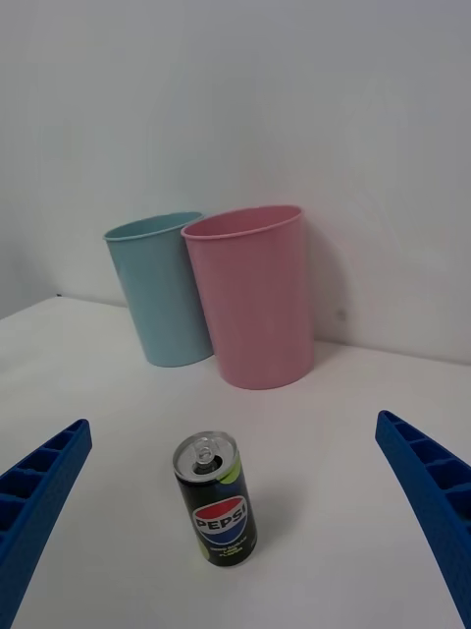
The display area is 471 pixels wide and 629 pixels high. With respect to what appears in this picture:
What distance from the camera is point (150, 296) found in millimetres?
585

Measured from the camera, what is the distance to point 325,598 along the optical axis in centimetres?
28.4

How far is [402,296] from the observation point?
0.522m

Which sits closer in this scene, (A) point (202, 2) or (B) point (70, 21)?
(A) point (202, 2)

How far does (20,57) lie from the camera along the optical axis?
30.94 inches

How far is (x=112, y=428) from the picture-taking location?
1.698 ft

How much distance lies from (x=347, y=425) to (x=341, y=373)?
10.6cm

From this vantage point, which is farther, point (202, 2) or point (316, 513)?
point (202, 2)

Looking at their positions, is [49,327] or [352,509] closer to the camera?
[352,509]

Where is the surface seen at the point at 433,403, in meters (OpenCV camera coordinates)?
(0.237, 0.101, 0.451)

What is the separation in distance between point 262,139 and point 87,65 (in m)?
0.387

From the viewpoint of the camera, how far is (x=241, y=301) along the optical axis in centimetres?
48.5

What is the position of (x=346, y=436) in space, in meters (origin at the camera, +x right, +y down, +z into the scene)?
(0.128, 0.133, 0.428)

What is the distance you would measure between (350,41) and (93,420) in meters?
0.572

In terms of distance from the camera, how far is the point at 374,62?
1.393 ft

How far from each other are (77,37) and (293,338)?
65.0 centimetres

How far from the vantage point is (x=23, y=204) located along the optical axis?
40.92 inches
